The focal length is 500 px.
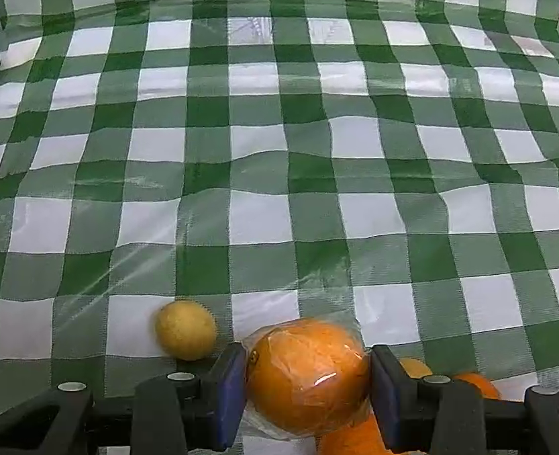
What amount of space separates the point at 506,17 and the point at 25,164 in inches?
15.97

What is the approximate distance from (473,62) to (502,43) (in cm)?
5.3

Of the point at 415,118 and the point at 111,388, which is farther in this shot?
the point at 415,118

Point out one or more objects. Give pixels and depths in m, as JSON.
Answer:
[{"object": "small yellow fruit", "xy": [186, 329], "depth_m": 0.211}, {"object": "green-and-white checked cloth", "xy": [325, 123], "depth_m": 0.308}]

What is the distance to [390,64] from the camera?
0.343m

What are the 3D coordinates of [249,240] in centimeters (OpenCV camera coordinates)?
(-1.5, 0.7, 25.7)

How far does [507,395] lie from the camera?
0.736 ft

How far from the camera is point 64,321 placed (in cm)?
22.0

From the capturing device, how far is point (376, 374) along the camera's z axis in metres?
0.130

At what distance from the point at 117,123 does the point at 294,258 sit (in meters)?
0.142

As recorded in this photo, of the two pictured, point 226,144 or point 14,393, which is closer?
point 14,393

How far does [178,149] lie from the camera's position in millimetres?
287

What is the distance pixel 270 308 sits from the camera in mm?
240

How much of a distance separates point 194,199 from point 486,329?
16.9 cm

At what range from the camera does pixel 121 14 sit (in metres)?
0.352

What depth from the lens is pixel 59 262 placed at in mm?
237

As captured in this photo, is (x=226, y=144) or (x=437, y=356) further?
(x=226, y=144)

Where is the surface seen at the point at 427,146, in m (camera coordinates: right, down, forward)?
(0.094, -0.052, 0.306)
